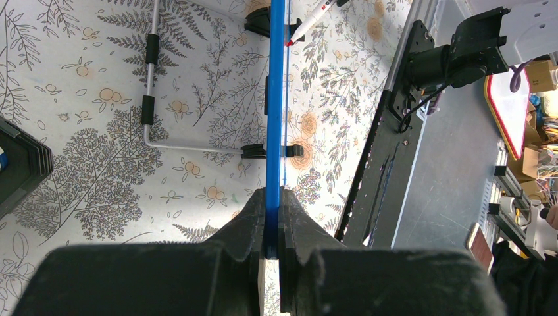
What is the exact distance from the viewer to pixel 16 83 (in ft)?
0.686

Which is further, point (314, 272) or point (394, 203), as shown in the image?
point (394, 203)

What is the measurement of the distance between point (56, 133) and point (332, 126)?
0.311m

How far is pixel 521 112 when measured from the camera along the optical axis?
0.860 meters

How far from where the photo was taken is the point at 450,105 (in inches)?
23.92

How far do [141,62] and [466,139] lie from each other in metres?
0.689

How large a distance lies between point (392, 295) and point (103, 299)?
3.2cm

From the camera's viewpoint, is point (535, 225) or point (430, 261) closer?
point (430, 261)

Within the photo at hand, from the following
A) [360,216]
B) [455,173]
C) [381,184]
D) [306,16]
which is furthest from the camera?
[455,173]

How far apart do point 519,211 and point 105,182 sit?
42.39 inches

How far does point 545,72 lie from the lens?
1.663 m

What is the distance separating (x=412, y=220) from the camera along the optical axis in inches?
20.46

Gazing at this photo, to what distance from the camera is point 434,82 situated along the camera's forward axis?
1.555 ft

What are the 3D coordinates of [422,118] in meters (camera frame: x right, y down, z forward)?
(0.274, -0.081, 0.541)

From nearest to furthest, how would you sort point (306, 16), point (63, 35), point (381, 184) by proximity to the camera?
point (63, 35)
point (306, 16)
point (381, 184)

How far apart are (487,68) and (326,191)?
0.960ft

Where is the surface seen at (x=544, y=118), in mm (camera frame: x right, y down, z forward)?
(2585, -419, 2740)

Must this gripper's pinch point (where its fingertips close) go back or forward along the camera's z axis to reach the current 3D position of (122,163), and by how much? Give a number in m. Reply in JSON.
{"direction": "forward", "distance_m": 0.100}

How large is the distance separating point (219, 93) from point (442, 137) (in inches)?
19.49

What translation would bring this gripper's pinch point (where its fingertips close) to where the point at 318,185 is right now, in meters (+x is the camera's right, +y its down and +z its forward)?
(0.054, 0.015, 0.237)

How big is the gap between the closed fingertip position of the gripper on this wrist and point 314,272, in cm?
11.6

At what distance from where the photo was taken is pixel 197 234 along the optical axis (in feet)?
0.947

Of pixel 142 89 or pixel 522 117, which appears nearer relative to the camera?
pixel 142 89

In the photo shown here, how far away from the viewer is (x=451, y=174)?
61.2 cm

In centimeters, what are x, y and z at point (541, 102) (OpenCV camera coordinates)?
(265.0, -59.6, 284.4)

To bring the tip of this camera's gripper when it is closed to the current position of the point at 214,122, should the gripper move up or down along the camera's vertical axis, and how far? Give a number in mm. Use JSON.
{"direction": "up", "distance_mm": 60}

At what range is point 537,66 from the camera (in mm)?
1644
